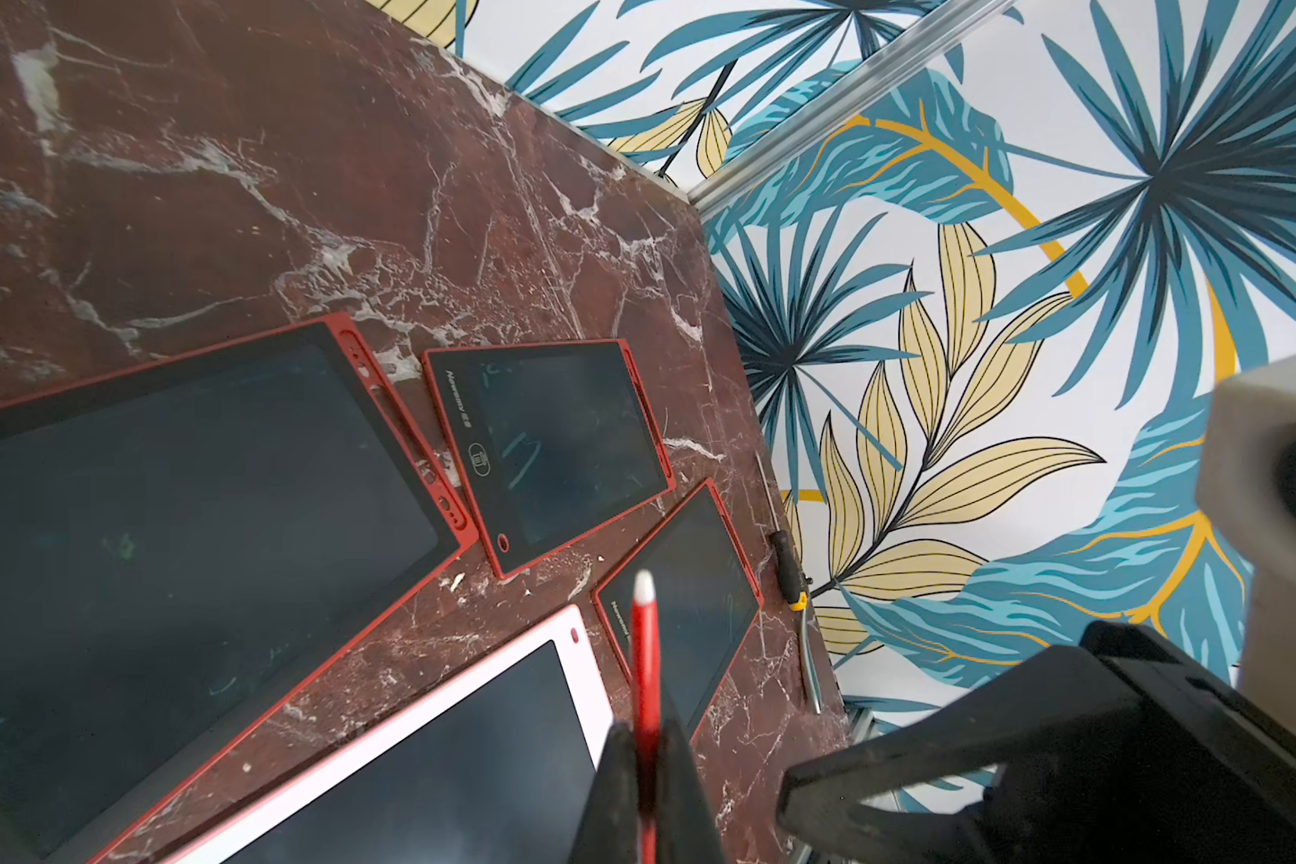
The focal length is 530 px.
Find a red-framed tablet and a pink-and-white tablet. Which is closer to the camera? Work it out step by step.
Red-framed tablet: pixel (168, 528), depth ~ 21.2 cm
Pink-and-white tablet: pixel (429, 822), depth ~ 25.4 cm
Compare the depths: 21.2 < 25.4
Answer: red-framed tablet
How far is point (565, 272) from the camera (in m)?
0.475
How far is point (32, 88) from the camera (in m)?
0.220
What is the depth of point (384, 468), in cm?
28.9
